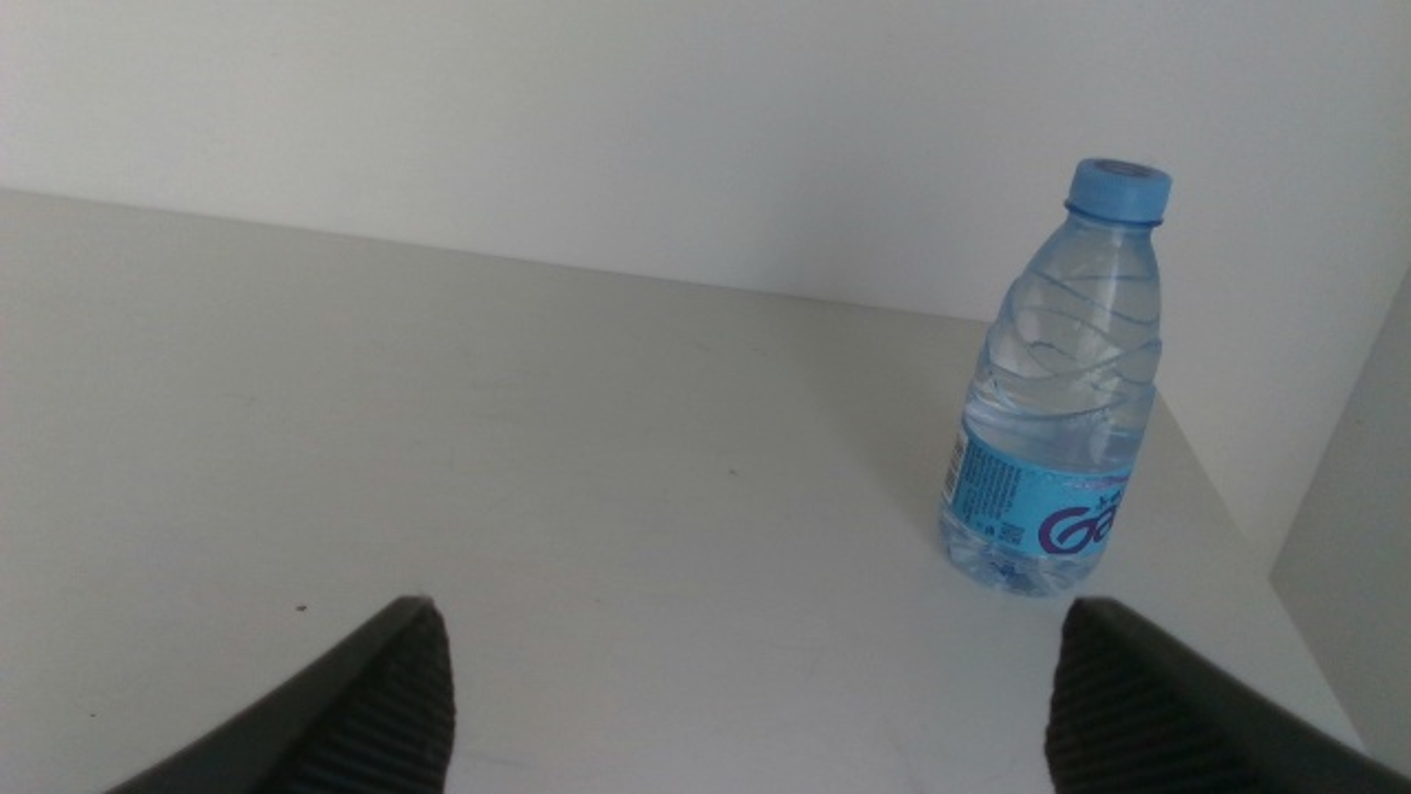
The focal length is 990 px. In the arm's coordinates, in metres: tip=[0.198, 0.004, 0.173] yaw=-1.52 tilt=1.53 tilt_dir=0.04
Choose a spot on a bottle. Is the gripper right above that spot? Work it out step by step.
Bottle: at (1061, 398)
Spot straight below the gripper: below the picture
Error right in the picture ≈ 0.122 m
Error up in the picture ≈ 0.225 m
Picture right, in the arm's axes = (cos(yaw), sin(yaw)) = (cos(-1.52), sin(-1.52)) = (0.051, -0.999)
Picture up, in the arm's axes = (-sin(yaw), cos(yaw)) = (0.999, 0.051)
Move = error right × picture right + error up × picture up = 0.122 × (0.051, -0.999) + 0.225 × (0.999, 0.051) = (0.231, -0.110) m
New position = tip + move = (0.198, 0.004) + (0.231, -0.110) = (0.429, -0.106) m
Length of the move = √(0.231² + (-0.110)²) = 0.256 m
Lined up (within 0.02 m)? 0.256 ≥ 0.02, so no
